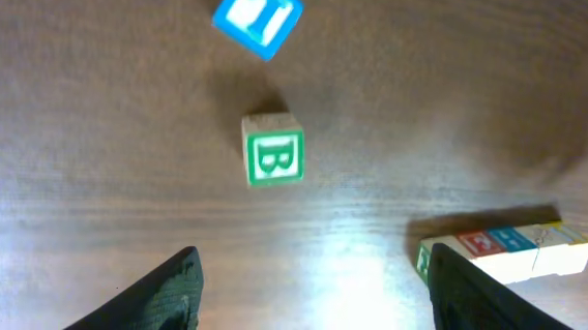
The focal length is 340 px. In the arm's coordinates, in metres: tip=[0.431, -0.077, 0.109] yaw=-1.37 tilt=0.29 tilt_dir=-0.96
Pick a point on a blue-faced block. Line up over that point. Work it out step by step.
Blue-faced block: pixel (257, 13)
Where the gripper would land: (272, 154)
Error right in the image ~ -0.004 m
Error up in the image ~ 0.068 m
Image right, in the arm's axes = (cos(yaw), sin(yaw)) = (cos(-1.37), sin(-1.37)) = (0.199, -0.980)
Image up, in the arm's axes = (-sin(yaw), cos(yaw)) = (0.980, 0.199)
Move = error right * image right + error up * image up = -0.004 * (0.199, -0.980) + 0.068 * (0.980, 0.199) = (0.066, 0.017) m
Target = tip + move = (0.431, -0.077) + (0.066, 0.017) = (0.497, -0.060) m
Distance to move = sqrt(0.066**2 + 0.017**2) = 0.068 m
Lined up already (within 0.02 m)? 0.068 >= 0.02, so no
